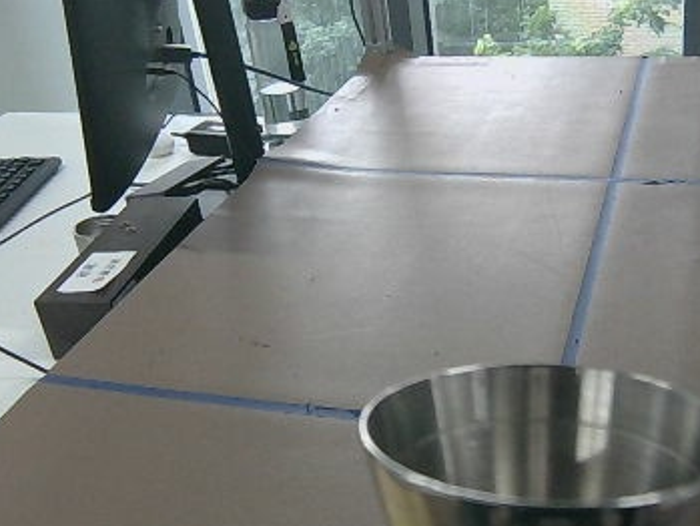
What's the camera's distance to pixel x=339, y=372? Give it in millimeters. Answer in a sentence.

Pixel x=339, y=372 appears at a camera distance of 709 mm.

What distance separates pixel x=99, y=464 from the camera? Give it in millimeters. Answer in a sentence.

Seen from the camera, pixel x=99, y=464 lies at a depth of 657 mm.

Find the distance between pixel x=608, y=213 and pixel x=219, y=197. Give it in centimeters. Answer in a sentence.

The actual distance between pixel x=608, y=213 and pixel x=219, y=197 is close to 49.6 cm.

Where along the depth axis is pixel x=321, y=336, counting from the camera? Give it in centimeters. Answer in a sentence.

The depth of pixel x=321, y=336 is 75.6 cm.

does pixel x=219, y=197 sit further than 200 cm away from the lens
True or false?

false

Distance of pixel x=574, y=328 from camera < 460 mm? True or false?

false

